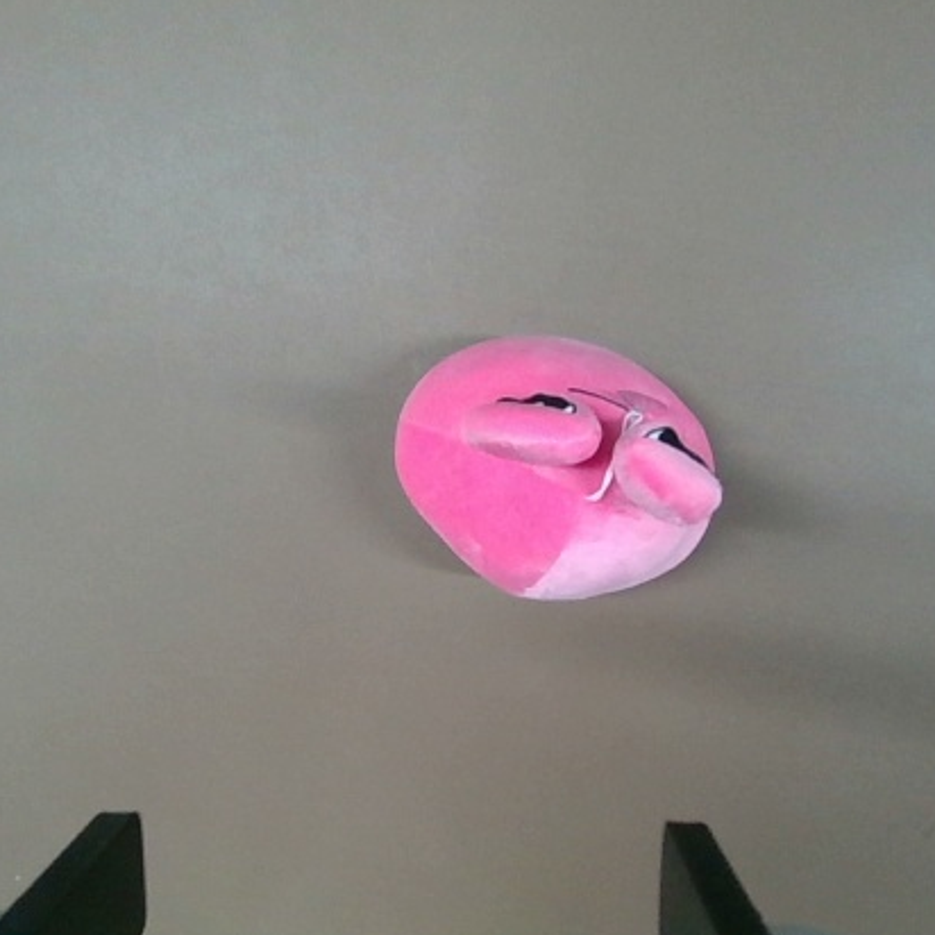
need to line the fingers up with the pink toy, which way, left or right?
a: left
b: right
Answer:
b: right
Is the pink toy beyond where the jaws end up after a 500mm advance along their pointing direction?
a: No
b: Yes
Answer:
a: No
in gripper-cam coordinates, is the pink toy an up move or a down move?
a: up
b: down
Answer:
a: up
